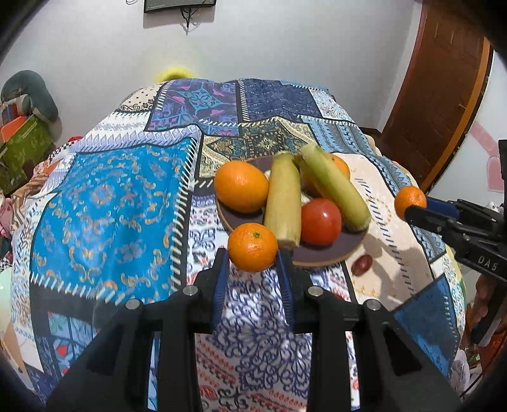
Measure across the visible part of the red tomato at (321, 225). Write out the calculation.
Real size: about 5.0 cm
Opposite edges: (321, 197), (321, 247)
Size in pixels = 247 - 197 = 50 px
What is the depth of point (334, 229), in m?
0.178
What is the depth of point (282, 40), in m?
0.928
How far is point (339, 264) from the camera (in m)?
0.195
